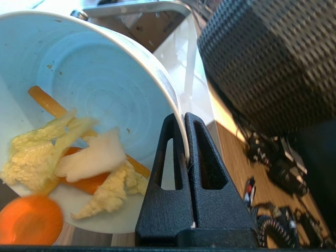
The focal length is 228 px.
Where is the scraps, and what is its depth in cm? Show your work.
Pixel: (79, 162)
Endpoints: (21, 134), (135, 193)
Size in the image = √((135 − 21)² + (193 − 134)²) = 128 px
True size ≈ 8.4 cm
Distance = focal length × true size / size in the image = 228 × 8.4 / 128 = 15.0 cm
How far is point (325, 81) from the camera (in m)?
0.381
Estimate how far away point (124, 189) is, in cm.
15.6
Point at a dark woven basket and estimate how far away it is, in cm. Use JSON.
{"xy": [294, 52], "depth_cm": 37.7}
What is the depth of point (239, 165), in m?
0.376
